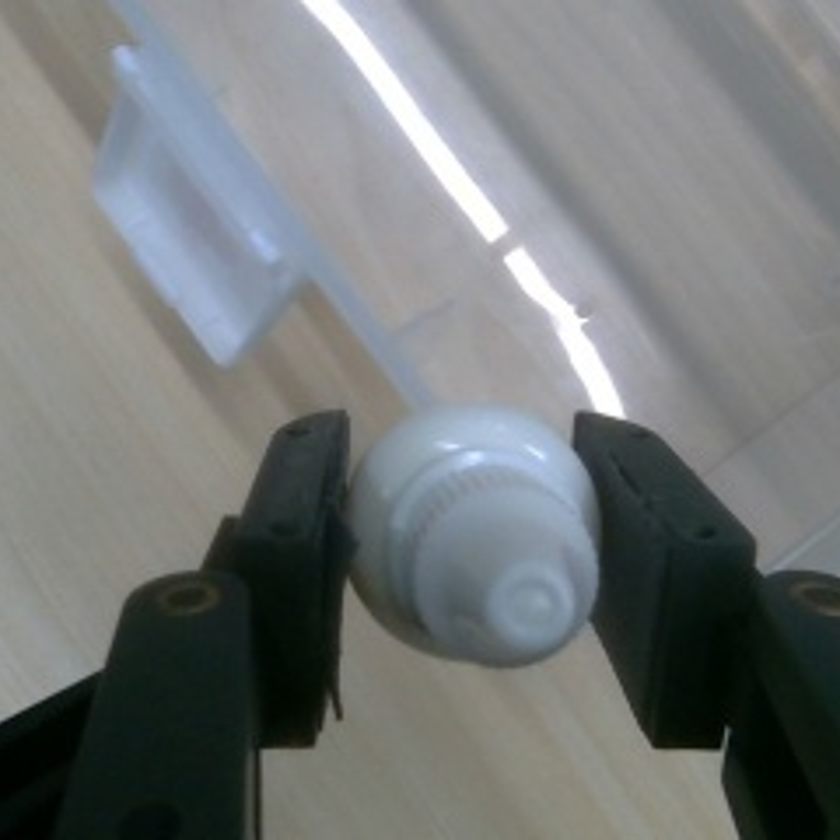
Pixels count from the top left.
To fit around the ribbed cap at 474,533, the fingers should spread 2.0cm.
Looking through the camera, the ribbed cap at 474,533 is about 7.5cm away.
